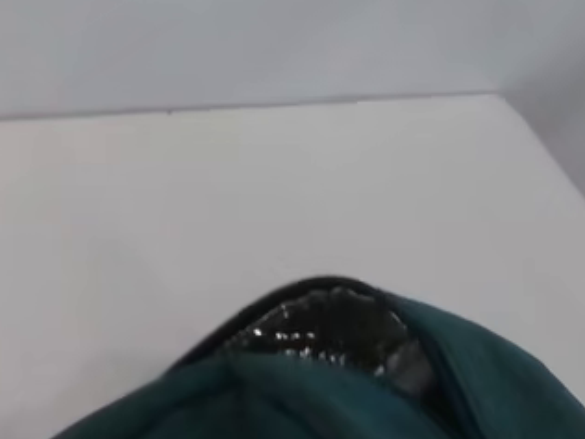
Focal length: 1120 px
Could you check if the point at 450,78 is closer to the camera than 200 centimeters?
yes

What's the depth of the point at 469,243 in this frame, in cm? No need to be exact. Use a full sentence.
From the lens, the point at 469,243 is about 68 centimeters away.

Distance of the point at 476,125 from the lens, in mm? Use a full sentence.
In this image, the depth of the point at 476,125 is roughly 796 millimeters.

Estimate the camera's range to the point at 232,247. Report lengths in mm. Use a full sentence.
The z-distance from the camera to the point at 232,247 is 529 millimeters.

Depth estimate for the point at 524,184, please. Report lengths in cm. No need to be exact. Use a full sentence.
In this image, the depth of the point at 524,184 is roughly 79 centimeters.

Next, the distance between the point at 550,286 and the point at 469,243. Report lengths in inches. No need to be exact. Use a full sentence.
The point at 550,286 and the point at 469,243 are 3 inches apart.

